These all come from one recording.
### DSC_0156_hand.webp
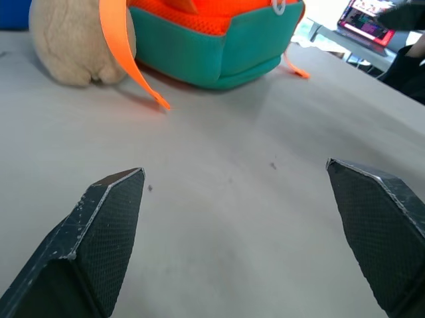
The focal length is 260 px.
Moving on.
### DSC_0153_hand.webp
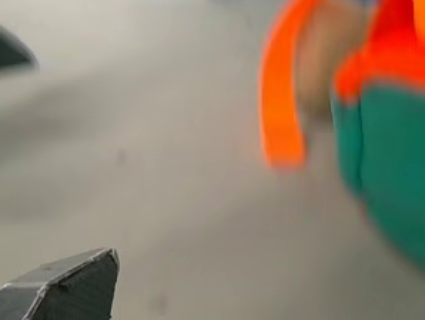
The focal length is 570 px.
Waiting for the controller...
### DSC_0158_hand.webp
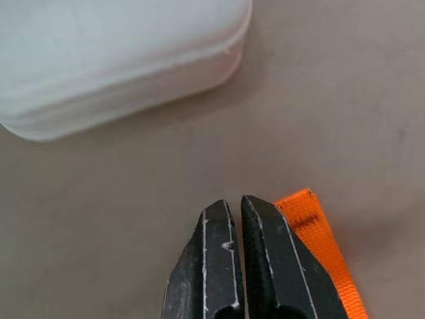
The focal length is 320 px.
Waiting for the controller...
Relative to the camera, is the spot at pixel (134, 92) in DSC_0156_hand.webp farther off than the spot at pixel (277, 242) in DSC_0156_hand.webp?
Yes
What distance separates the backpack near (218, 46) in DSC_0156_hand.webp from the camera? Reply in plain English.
The camera sees the backpack near (218, 46) in DSC_0156_hand.webp at a depth of 24.0 centimeters.
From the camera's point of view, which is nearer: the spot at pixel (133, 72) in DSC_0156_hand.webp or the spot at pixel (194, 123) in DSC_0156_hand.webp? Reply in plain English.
Between the spot at pixel (133, 72) in DSC_0156_hand.webp and the spot at pixel (194, 123) in DSC_0156_hand.webp, the one closer to the camera is the spot at pixel (133, 72) in DSC_0156_hand.webp.
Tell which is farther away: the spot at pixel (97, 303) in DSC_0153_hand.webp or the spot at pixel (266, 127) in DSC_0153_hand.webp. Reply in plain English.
Measured from the camera, the farther of the spot at pixel (97, 303) in DSC_0153_hand.webp and the spot at pixel (266, 127) in DSC_0153_hand.webp is the spot at pixel (266, 127) in DSC_0153_hand.webp.
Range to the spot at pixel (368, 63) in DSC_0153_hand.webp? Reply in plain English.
The distance between the camera and the spot at pixel (368, 63) in DSC_0153_hand.webp comes out to 24.1 centimeters.
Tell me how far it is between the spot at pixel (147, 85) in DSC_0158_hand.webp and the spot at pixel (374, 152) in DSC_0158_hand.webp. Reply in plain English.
Going straight from the spot at pixel (147, 85) in DSC_0158_hand.webp to the spot at pixel (374, 152) in DSC_0158_hand.webp covers 8.0 centimeters.
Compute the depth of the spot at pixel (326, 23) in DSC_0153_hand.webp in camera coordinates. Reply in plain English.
Seen from the camera, the spot at pixel (326, 23) in DSC_0153_hand.webp lies at a depth of 32.1 centimeters.
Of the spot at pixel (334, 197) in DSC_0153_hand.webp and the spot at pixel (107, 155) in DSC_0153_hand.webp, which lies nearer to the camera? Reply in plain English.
Of the spot at pixel (107, 155) in DSC_0153_hand.webp and the spot at pixel (334, 197) in DSC_0153_hand.webp, the one nearer the lens is the spot at pixel (334, 197) in DSC_0153_hand.webp.
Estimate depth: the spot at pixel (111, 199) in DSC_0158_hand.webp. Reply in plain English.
Looking through the camera, the spot at pixel (111, 199) in DSC_0158_hand.webp is about 10.2 centimeters away.
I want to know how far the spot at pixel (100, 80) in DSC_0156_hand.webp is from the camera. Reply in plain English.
The distance from the camera to the spot at pixel (100, 80) in DSC_0156_hand.webp is 23.6 centimeters.
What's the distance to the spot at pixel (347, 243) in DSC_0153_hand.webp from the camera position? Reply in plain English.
The estimated depth of the spot at pixel (347, 243) in DSC_0153_hand.webp from the camera is 26.2 centimeters.
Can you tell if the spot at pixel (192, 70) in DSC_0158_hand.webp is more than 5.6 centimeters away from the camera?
Yes
